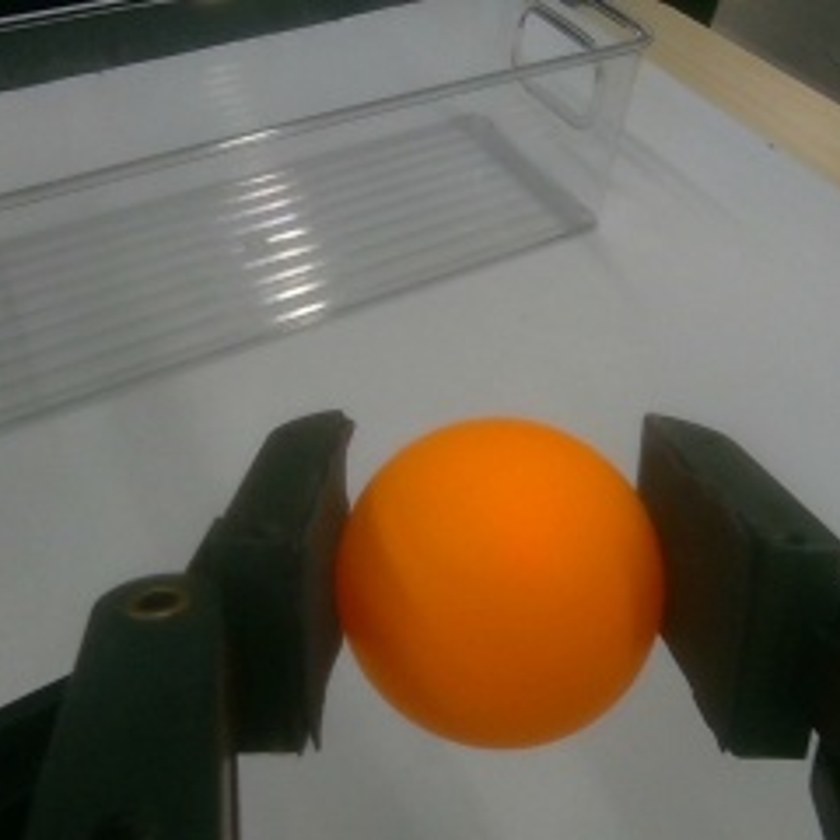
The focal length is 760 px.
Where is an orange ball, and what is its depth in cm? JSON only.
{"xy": [498, 561], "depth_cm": 6.9}
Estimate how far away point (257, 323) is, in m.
0.25
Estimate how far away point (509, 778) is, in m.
0.17
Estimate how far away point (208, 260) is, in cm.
26.9
